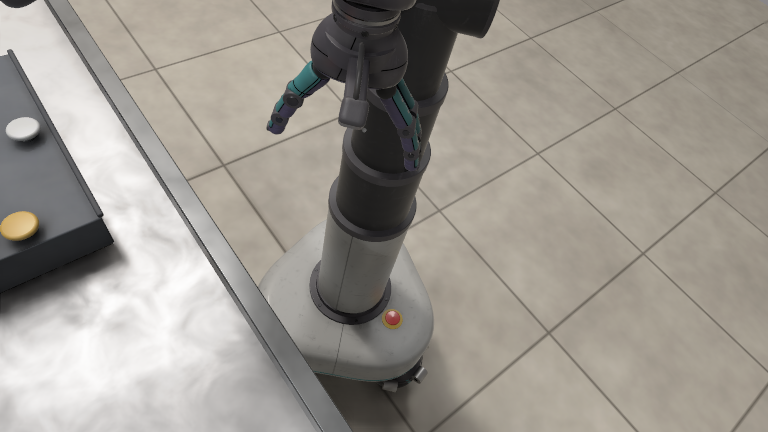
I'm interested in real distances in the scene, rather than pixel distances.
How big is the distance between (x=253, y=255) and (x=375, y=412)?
0.549m

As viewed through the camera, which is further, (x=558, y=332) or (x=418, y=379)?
(x=558, y=332)

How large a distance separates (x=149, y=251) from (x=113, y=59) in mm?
1513

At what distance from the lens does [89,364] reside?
1.585 feet

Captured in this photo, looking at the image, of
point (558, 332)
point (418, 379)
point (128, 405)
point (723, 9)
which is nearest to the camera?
point (128, 405)

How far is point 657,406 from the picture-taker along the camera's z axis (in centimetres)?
139.2

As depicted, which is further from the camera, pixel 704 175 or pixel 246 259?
pixel 704 175

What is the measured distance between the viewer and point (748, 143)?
2.113m

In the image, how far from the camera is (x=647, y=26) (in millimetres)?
2496

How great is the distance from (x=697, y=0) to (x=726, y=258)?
5.696 ft

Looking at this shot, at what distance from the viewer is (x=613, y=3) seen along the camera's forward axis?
8.413ft

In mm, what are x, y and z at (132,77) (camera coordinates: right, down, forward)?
(-870, -479, 1735)

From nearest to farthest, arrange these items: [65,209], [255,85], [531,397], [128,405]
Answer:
[128,405] → [65,209] → [531,397] → [255,85]

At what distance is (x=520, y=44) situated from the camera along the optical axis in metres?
2.229

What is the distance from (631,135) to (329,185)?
4.114 ft

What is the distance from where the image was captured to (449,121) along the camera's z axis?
6.170ft

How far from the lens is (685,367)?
4.838 ft

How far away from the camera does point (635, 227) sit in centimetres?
174.5

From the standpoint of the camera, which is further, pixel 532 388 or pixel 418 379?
pixel 532 388

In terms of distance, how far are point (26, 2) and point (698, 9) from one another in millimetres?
3204

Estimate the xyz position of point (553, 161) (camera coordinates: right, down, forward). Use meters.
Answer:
(0.627, -0.202, 1.857)

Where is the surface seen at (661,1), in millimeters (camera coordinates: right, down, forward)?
(1472, -1138, 2660)

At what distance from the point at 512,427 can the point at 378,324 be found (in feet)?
1.622
